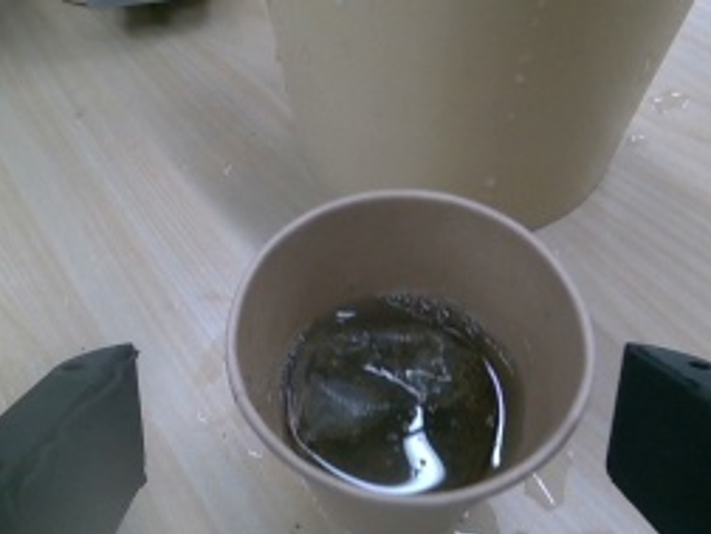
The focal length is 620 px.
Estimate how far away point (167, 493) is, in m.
0.197
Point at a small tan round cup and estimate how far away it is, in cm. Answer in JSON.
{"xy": [390, 241], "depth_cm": 15.5}
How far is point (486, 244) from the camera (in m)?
0.145
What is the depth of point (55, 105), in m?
0.300
